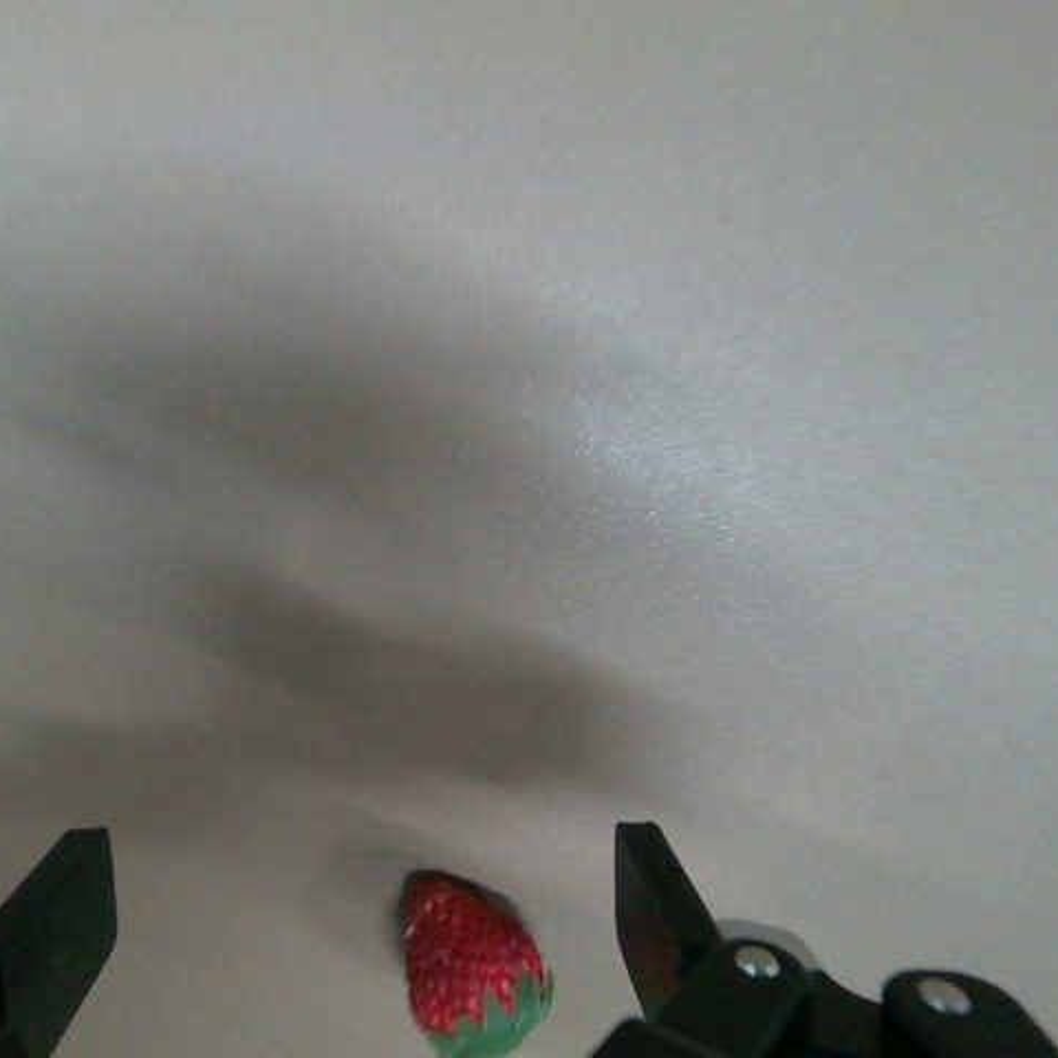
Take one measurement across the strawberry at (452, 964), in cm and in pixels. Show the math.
Physical size ≈ 2.9 cm
Endpoints: (403, 971), (541, 953)
Size in the image = sqrt((541 - 403)^2 + (971 - 953)^2) = 139 px
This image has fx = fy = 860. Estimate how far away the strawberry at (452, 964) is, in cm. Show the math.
Distance = focal length * physical size / size in the image = 860 * 2.9 / 139 = 17.9 cm
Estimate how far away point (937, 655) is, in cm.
18.0
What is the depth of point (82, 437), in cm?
18.2
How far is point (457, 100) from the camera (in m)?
0.168
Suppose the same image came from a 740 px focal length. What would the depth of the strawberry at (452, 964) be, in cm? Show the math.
Distance = focal length * physical size / size in the image = 740 * 2.9 / 139 = 15.4 cm
